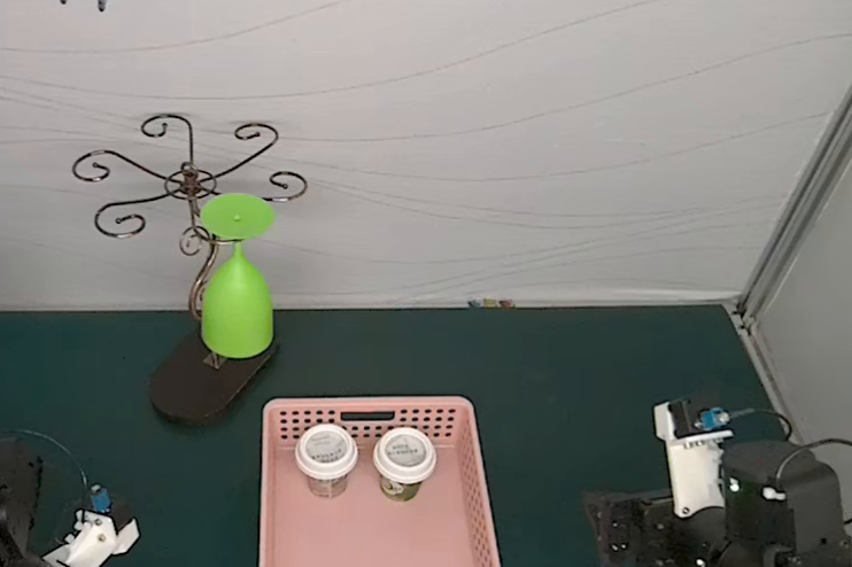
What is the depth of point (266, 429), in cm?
100.4
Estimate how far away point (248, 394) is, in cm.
113.1
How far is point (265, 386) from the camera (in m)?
1.154
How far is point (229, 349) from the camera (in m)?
0.948
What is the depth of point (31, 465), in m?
0.711
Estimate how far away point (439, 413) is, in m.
1.040
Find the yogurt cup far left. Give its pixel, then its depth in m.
(327, 452), 0.992 m
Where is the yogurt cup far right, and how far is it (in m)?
(404, 456), 0.997 m
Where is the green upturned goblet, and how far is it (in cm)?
(239, 331), 93.1 cm
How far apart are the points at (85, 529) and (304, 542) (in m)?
0.309
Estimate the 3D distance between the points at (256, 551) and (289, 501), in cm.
13.8
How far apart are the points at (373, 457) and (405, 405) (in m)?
0.082
